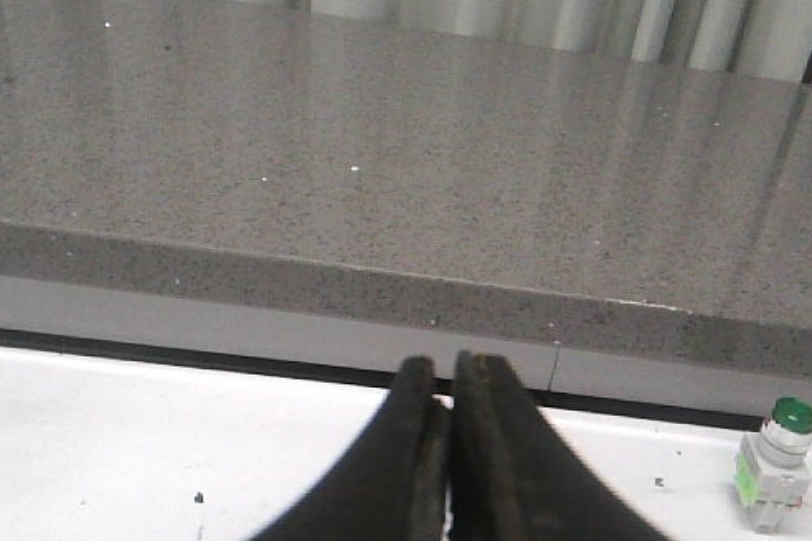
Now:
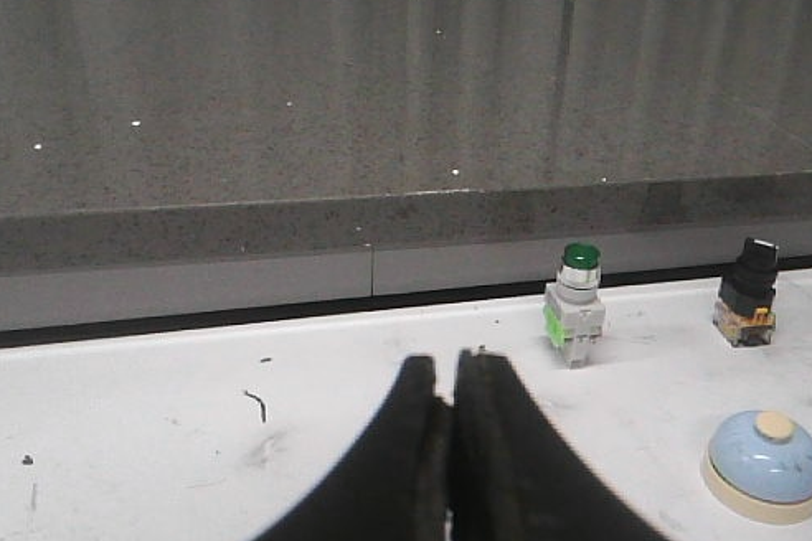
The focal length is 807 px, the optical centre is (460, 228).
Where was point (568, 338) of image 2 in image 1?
[761, 501]
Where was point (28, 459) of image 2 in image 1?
[200, 496]
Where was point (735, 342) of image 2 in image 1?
out of view
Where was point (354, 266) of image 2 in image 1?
[537, 359]
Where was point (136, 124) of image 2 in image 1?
[353, 169]
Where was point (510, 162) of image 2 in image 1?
[725, 282]
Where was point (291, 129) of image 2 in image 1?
[498, 200]
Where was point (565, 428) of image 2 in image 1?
out of view
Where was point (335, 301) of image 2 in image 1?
hidden
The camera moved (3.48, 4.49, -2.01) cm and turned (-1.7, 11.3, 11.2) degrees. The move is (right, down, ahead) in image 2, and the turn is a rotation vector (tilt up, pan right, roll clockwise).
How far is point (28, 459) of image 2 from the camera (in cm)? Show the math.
Match in image 1: (200, 496)
Lens distortion: small
Without the rotation = (200, 496) rotated by (1.7, -11.3, -11.2) degrees = (76, 555)
Shift in y = 555 - 459 = 96 px
Pixels from centre = 555 - 228 = 327 px
Depth = (focal length * move down - pixels from centre * move ahead) / shift = (807 * 4.49 - 327 * (-2.01)) / 96 = (3623.43 - (-657.27)) / 96 = 4280.7 / 96 = 44.6 cm
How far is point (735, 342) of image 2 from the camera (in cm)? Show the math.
Match in image 1: out of view, so can't triangulate
Depth by eye ≈ 57.6 cm
